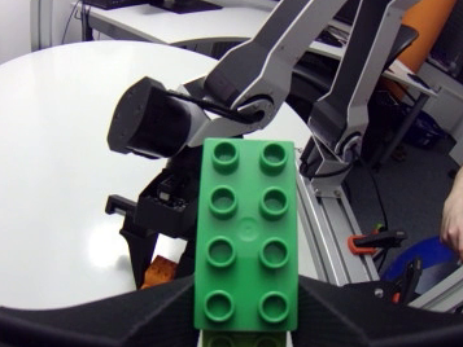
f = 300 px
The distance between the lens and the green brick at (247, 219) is 9.5cm.
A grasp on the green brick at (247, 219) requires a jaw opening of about 3.2cm.
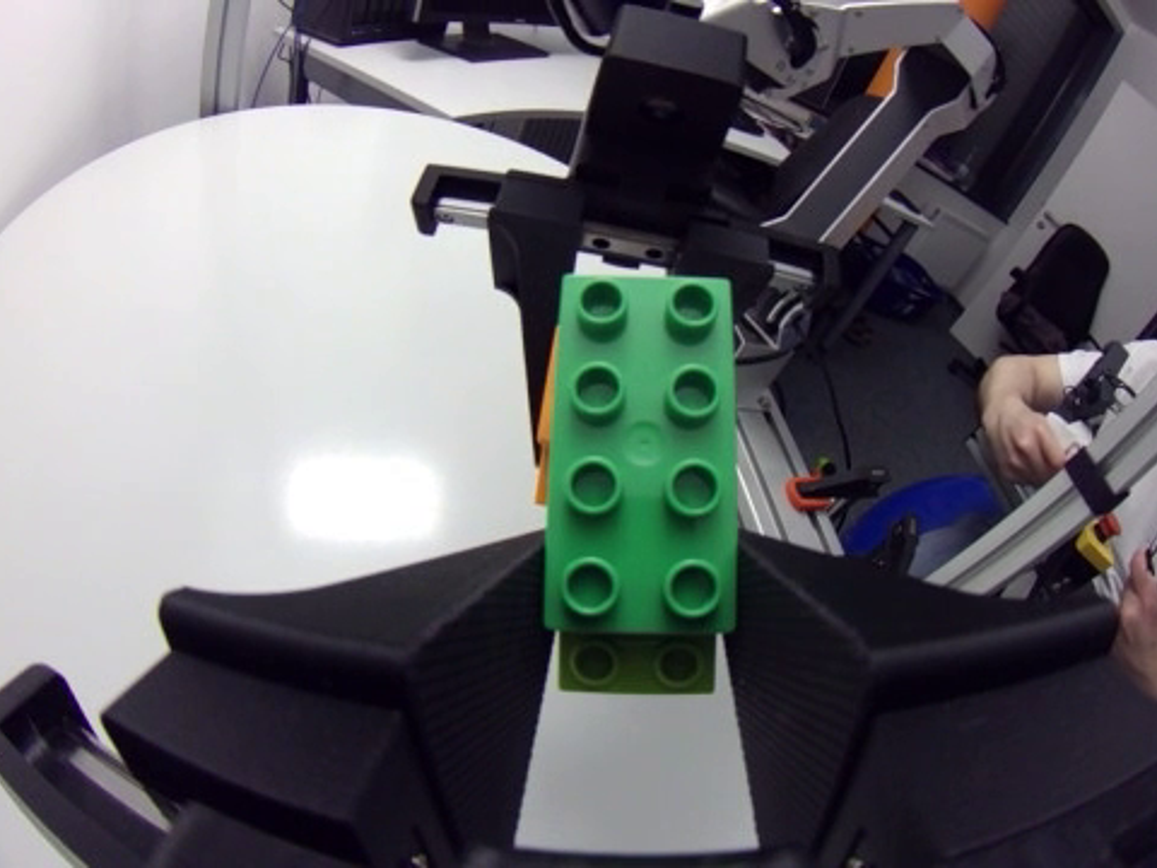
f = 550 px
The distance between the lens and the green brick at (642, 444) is 9.3cm.
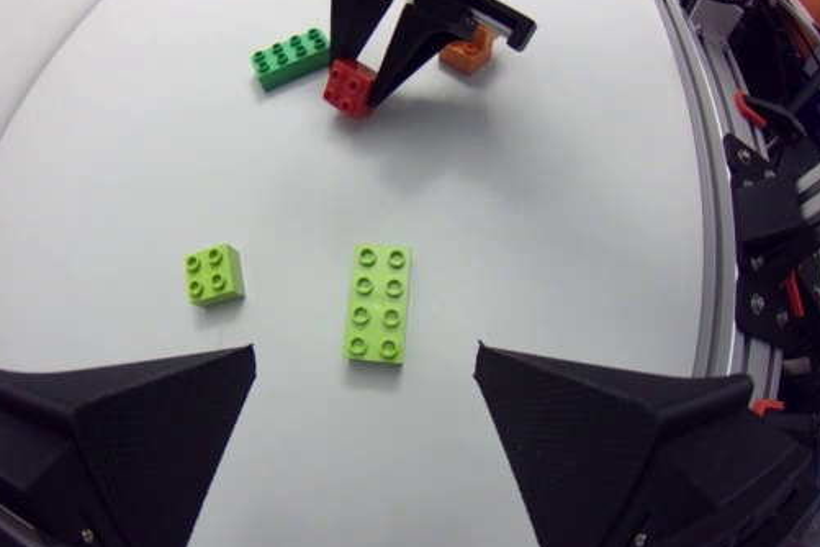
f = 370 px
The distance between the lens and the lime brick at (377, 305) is 19.5cm.
